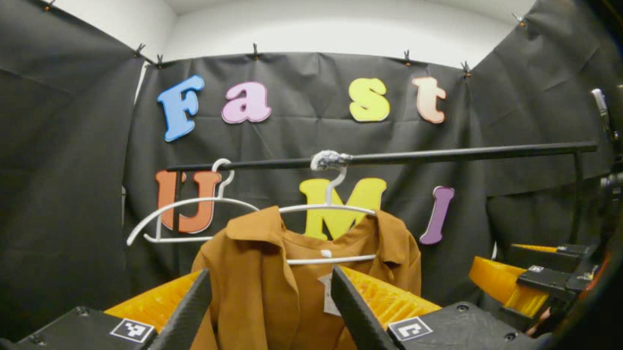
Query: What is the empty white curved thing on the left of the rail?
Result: A clothes hanger
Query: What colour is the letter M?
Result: The letter M is yellow.
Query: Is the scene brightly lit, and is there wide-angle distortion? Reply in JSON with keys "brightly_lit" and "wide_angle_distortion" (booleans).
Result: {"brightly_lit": true, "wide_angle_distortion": true}
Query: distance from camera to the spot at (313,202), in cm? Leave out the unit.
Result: 78.6
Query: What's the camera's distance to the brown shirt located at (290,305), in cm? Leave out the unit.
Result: 27.7
